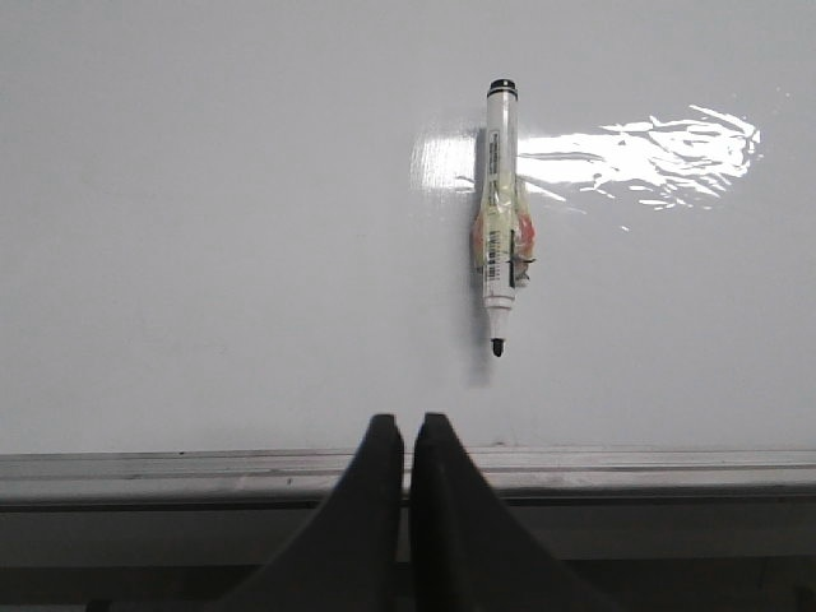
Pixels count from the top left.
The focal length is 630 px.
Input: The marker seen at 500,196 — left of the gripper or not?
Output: No.
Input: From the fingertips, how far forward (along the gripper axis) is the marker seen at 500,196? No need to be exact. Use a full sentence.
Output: Along where the gripper points, the separation between its tips and the marker seen at 500,196 is 19 centimetres.
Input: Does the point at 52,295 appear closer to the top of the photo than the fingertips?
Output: Yes.
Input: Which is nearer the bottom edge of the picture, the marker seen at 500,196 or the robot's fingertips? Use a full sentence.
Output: The robot's fingertips are closer to the bottom edge than the marker seen at 500,196.
